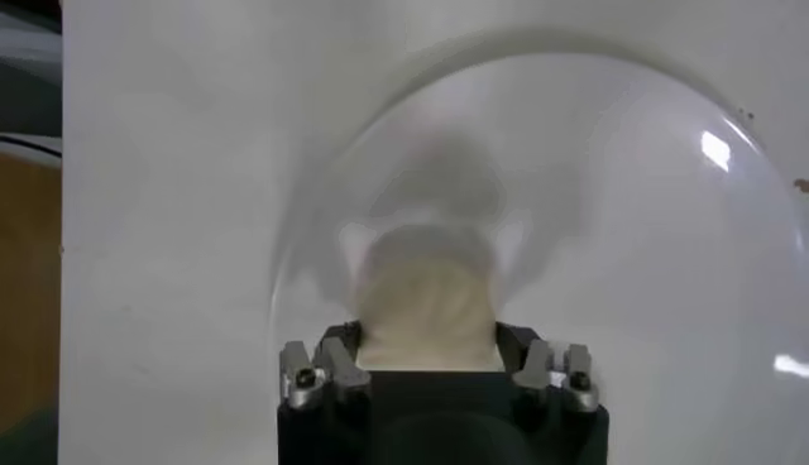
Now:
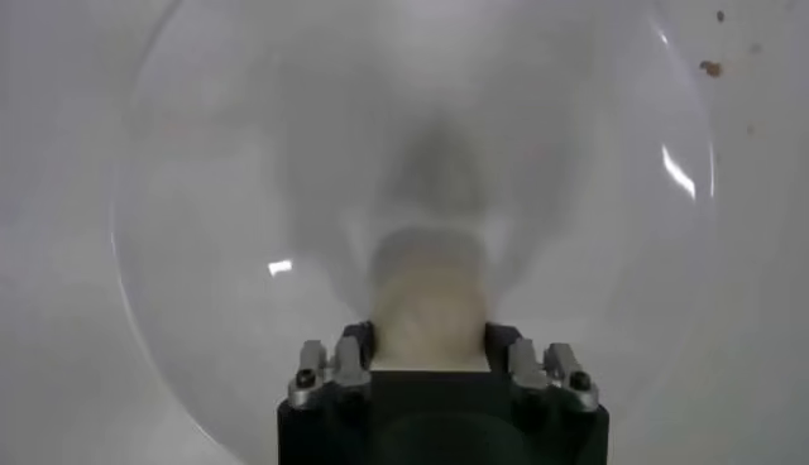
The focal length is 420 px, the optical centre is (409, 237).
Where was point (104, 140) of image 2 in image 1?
[254, 262]
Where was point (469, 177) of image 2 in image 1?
[572, 291]
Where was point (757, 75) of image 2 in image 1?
out of view
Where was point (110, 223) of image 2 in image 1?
[254, 333]
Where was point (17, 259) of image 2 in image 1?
[176, 364]
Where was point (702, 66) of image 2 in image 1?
[797, 183]
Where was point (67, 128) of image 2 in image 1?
[225, 252]
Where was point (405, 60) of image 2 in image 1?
[517, 190]
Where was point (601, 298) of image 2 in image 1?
[694, 402]
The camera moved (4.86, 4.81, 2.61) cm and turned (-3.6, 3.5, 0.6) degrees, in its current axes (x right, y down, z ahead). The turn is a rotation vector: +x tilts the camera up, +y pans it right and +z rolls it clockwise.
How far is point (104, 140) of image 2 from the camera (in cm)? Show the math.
Match in image 1: (254, 262)
Lens distortion: small
With the camera's turn undone = (254, 262) rotated by (3.6, -3.5, -0.6) degrees = (225, 238)
Parallax in x = 225 - 104 = 121 px
Pixels from centre = 225 - 409 = -184 px
Depth = (focal length × move right - pixels from centre × move ahead) / parallax = (420 × 4.86 - (-184) × 2.61) / 121 = (2041.2 - (-480.24)) / 121 = 2521.44 / 121 = 20.8 cm
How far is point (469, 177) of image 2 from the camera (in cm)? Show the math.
Match in image 1: (572, 291)
Lens distortion: small
With the camera's turn undone = (572, 291) rotated by (3.6, -3.5, -0.6) degrees = (543, 262)
Parallax in y = 262 - 177 = 85 px
Pixels from centre = 262 - 237 = 25 px
Depth = (focal length × move down - pixels from centre × move ahead) / parallax = (420 × 4.81 - 25 × 2.61) / 85 = (2020.2 - 65.25) / 85 = 1954.95 / 85 = 23.0 cm
